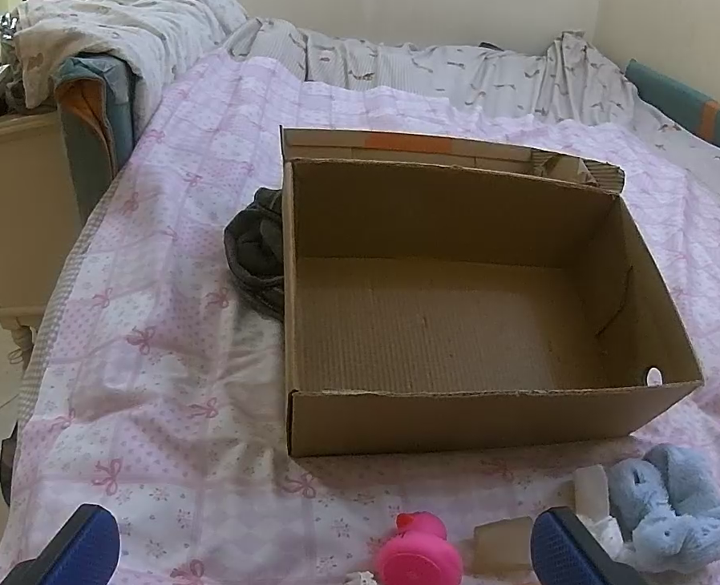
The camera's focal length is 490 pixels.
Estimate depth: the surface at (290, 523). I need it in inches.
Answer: Around 10.0 inches
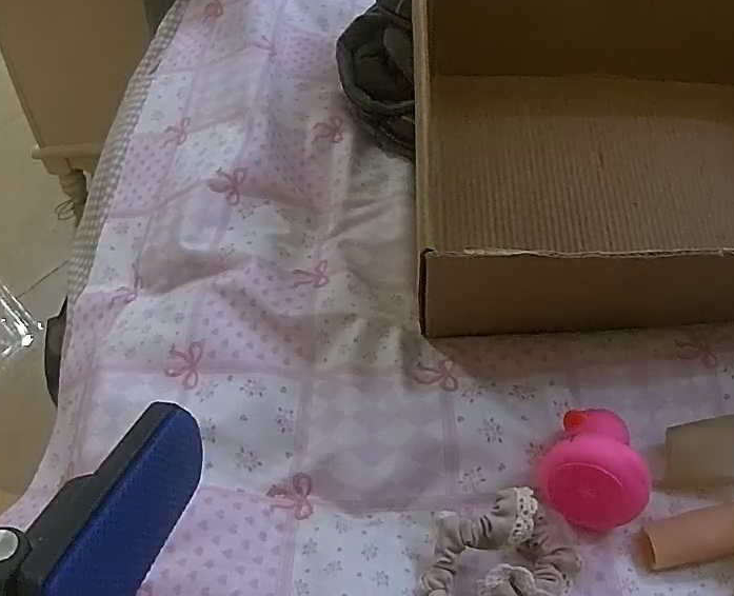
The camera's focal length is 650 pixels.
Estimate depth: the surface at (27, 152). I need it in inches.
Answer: Around 50.9 inches
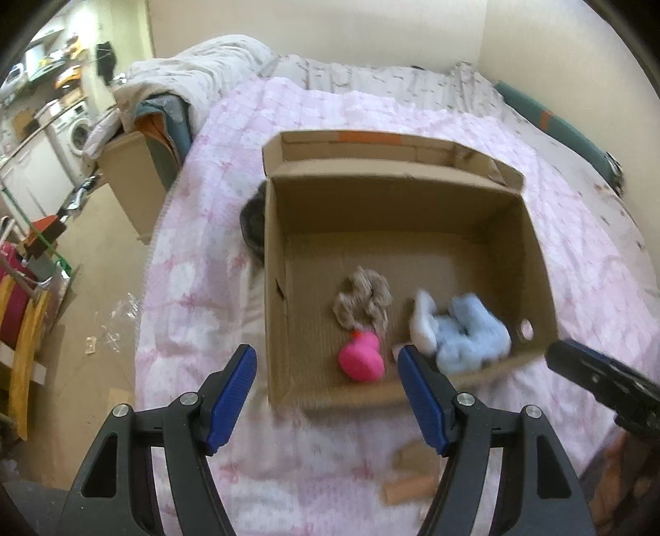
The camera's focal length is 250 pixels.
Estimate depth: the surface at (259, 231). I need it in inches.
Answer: Around 12.3 inches
